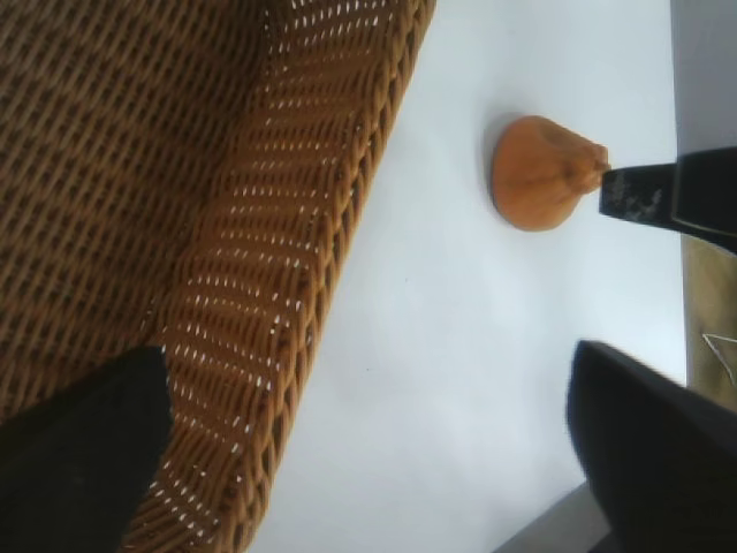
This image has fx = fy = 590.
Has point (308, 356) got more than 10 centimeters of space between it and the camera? Yep.
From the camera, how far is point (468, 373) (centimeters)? Its depth is about 42.0 centimeters.
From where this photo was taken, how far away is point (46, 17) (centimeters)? Depth: 23.0 centimeters.
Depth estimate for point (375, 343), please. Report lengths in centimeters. That's 36.5 centimeters.
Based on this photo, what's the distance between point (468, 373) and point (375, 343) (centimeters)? They're about 9.0 centimeters apart.
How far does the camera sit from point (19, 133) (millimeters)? 227 millimeters.
